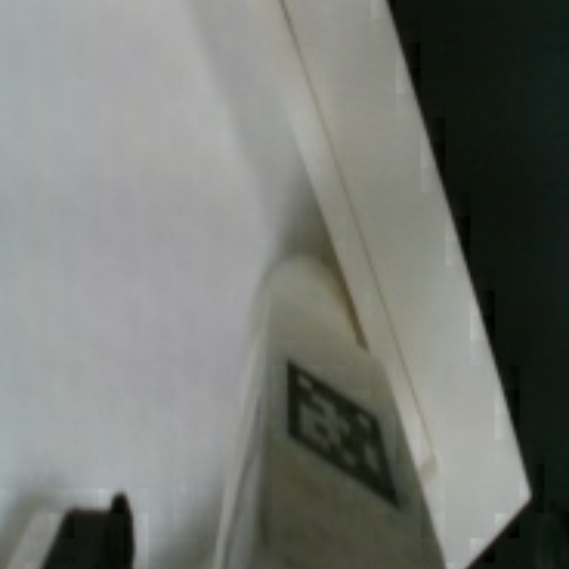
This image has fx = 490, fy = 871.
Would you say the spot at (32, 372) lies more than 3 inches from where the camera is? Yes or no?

yes

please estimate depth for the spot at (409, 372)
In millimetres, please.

129 millimetres

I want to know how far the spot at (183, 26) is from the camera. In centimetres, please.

13.8 centimetres

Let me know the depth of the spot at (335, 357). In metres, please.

0.109 metres

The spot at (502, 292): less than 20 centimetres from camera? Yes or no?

yes

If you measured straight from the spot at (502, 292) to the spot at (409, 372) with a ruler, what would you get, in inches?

1.8 inches

